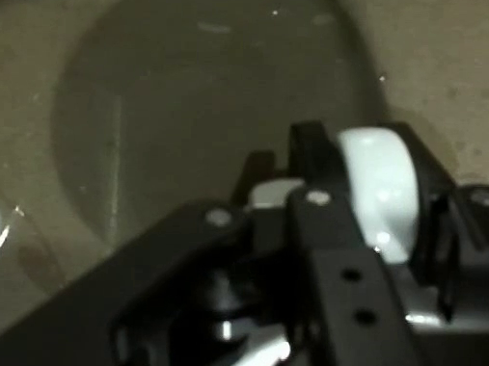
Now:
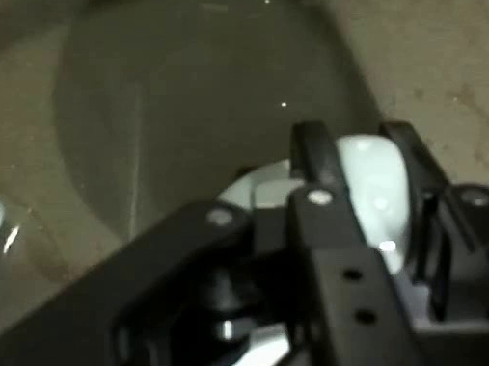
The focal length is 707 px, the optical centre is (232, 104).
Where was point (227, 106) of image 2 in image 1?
[244, 103]
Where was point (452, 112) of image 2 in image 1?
[486, 112]
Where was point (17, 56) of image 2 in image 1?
[13, 43]
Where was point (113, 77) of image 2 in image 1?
[120, 69]
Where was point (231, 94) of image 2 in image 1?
[249, 90]
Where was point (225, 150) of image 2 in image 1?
[240, 151]
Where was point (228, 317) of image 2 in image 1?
on the gripper
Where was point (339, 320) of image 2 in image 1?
on the gripper
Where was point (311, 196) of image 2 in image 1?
on the gripper
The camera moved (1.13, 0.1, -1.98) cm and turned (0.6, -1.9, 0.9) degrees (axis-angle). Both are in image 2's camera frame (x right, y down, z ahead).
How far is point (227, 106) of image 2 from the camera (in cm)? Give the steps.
In image 1: (244, 103)
Lens distortion: small
Corrected for the turn = (244, 103) rotated by (-0.6, 1.9, -0.9) degrees = (268, 110)
Parallax in x = 268 − 227 = 41 px
Pixels from centre = 268 − 232 = 36 px
Depth = (focal length × move right − pixels from centre × move ahead) / parallax = (707 × 1.13 − 36 × (-1.98)) / 41 = (798.91 − (-71.28)) / 41 = 870.19 / 41 = 21.2 cm
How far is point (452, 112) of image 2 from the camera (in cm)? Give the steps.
In image 1: (486, 112)
Lens distortion: small
Corrected for the turn = (486, 112) rotated by (-0.6, 1.9, -0.9) degrees = (513, 115)
Parallax in x = 513 − 452 = 61 px
Pixels from centre = 513 − 232 = 281 px
Depth = (focal length × move right − pixels from centre × move ahead) / parallax = (707 × 1.13 − 281 × (-1.98)) / 61 = (798.91 − (-556.38)) / 61 = 1355.29 / 61 = 22.2 cm
